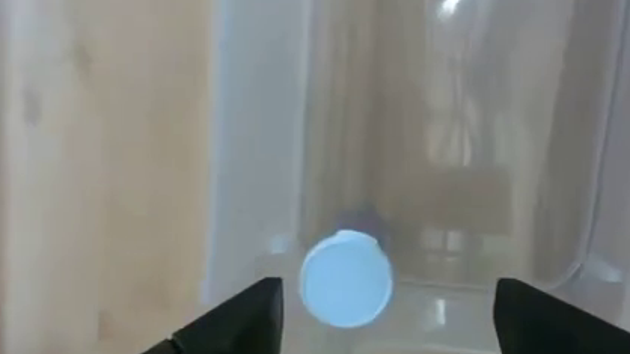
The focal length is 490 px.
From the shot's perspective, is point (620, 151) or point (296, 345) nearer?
point (620, 151)

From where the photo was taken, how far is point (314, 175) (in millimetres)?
204

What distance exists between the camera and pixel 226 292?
0.21 meters

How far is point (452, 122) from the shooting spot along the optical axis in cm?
19.4

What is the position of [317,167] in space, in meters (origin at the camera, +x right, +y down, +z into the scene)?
(0.001, -0.003, 0.204)

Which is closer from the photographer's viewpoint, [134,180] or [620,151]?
[620,151]

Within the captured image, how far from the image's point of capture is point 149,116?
211 mm

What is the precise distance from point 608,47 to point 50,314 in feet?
0.86

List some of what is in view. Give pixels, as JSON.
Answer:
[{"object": "white cap", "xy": [347, 277]}]

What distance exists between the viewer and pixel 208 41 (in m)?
0.20

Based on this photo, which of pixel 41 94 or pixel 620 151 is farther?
pixel 41 94

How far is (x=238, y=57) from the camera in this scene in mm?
203

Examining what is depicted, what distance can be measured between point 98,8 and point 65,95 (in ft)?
0.13

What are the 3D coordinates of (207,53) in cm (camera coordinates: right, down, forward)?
(-4.3, -4.9, 20.5)

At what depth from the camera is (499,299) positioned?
0.330ft

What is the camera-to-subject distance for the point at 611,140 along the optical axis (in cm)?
18.5

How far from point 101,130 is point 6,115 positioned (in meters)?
0.04

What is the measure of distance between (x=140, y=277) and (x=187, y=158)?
58 mm
